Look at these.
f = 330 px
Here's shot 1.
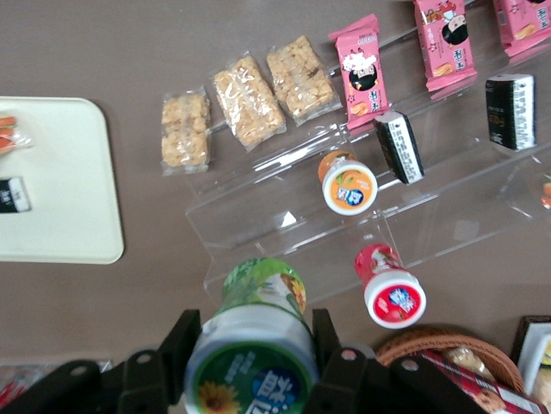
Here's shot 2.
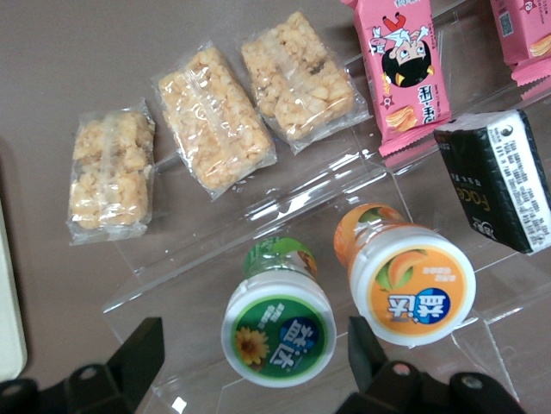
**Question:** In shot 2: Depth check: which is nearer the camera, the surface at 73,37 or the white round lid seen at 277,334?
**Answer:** Measured from the camera, the closer of the surface at 73,37 and the white round lid seen at 277,334 is the white round lid seen at 277,334.

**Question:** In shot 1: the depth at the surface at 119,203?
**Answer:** The surface at 119,203 is at a depth of 53.1 cm.

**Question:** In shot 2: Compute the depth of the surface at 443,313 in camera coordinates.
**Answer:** From where the picture was taken, the surface at 443,313 is about 14.8 cm away.

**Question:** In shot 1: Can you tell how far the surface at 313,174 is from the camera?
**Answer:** The z-distance from the camera to the surface at 313,174 is 50.3 cm.

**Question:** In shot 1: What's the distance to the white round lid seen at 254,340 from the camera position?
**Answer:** The z-distance from the camera to the white round lid seen at 254,340 is 11.9 cm.

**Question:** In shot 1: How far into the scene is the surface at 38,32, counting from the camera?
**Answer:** The depth at the surface at 38,32 is 45.4 cm.

